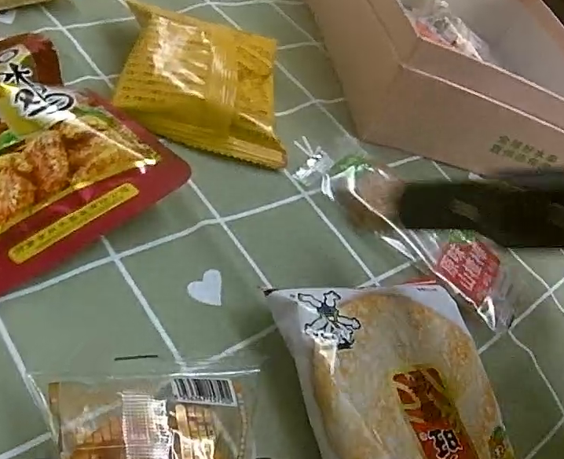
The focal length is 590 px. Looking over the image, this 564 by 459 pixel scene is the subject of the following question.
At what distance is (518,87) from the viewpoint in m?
0.290

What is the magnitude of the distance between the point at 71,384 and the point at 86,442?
0.017 metres

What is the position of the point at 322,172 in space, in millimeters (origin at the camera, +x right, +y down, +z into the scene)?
(20, -27, 280)

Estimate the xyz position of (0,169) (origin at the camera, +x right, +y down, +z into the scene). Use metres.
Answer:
(-0.102, -0.025, 0.199)

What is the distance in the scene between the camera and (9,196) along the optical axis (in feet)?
0.644

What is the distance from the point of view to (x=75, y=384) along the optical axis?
0.136 m

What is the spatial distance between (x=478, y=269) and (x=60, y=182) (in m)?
0.191

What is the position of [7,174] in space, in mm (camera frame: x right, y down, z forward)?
(-99, -23, 199)

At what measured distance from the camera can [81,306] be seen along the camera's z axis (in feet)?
0.615

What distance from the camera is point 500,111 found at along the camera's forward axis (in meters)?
0.300

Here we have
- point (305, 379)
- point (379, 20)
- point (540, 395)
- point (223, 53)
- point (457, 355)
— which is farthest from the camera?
point (379, 20)

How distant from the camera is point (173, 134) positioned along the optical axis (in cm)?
25.5

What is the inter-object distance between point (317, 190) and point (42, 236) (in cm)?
12.6

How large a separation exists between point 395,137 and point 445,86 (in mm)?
41

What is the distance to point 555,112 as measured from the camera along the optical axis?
305mm

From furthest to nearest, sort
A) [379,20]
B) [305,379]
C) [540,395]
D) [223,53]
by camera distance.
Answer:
1. [379,20]
2. [223,53]
3. [540,395]
4. [305,379]

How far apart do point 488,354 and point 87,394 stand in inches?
7.07

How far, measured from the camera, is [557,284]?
299 millimetres

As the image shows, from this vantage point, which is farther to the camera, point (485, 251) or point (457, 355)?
point (485, 251)

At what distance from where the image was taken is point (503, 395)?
0.234m

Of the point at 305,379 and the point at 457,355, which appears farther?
the point at 457,355

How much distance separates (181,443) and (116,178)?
0.114m

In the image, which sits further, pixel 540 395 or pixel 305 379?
pixel 540 395
